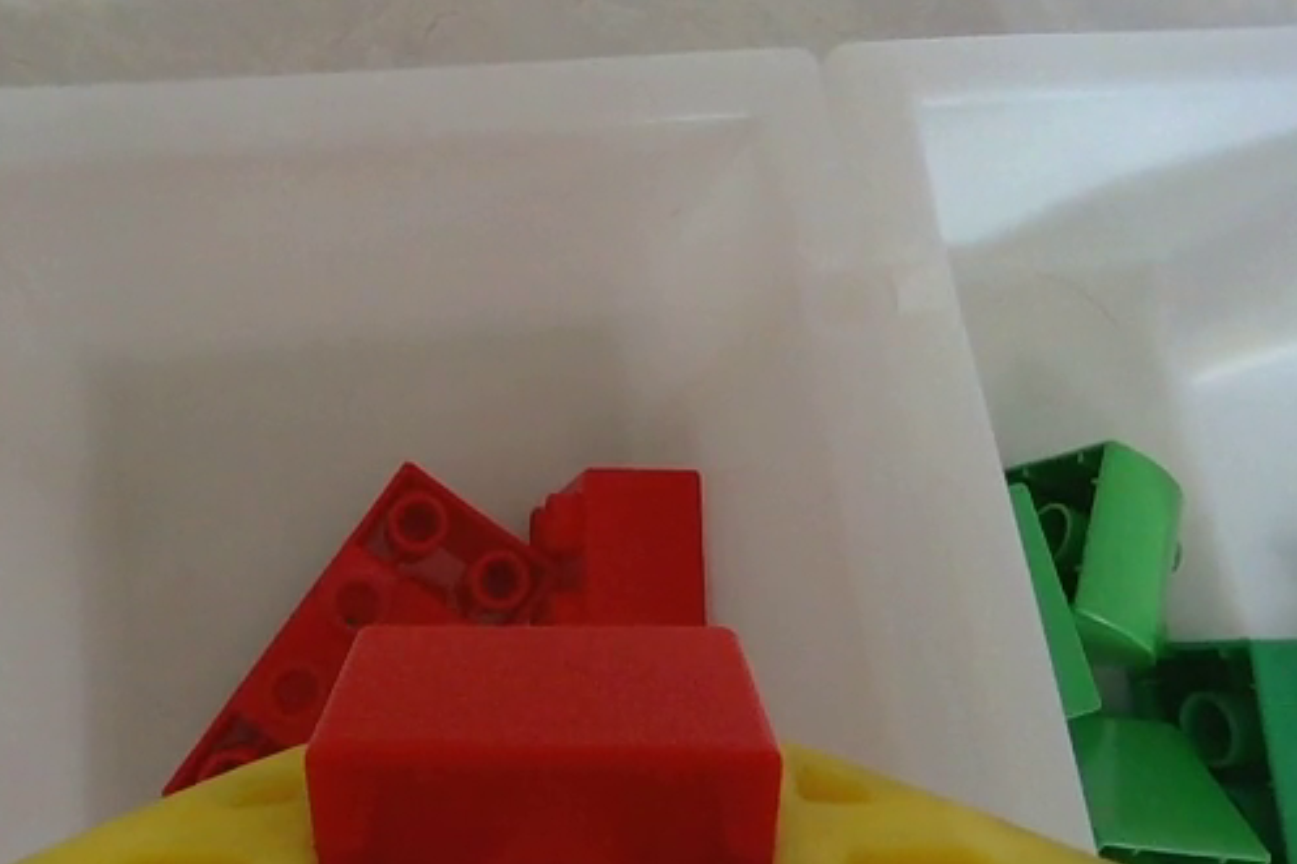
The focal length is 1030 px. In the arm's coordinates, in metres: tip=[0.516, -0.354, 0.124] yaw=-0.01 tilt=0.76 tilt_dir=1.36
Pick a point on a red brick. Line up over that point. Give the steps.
Red brick: at (544, 789)
Going straight down, the gripper lands at: (544, 801)
Error right in the image: about -0.004 m
Error up in the image: about 0.002 m
Image right, in the arm's axes = (cos(yaw), sin(yaw)) = (cos(-0.01), sin(-0.01)) = (1.000, -0.010)
Image up, in the arm's axes = (-sin(yaw), cos(yaw)) = (0.010, 1.000)
Move = error right * image right + error up * image up = -0.004 * (1.000, -0.010) + 0.002 * (0.010, 1.000) = (-0.004, 0.002) m
New position = tip + move = (0.516, -0.354) + (-0.004, 0.002) = (0.512, -0.352) m
Length of the move = sqrt((-0.004)^2 + 0.002^2) = 0.004 m
Lined up before the move (within 0.02 m)? 0.004 < 0.02, so yes
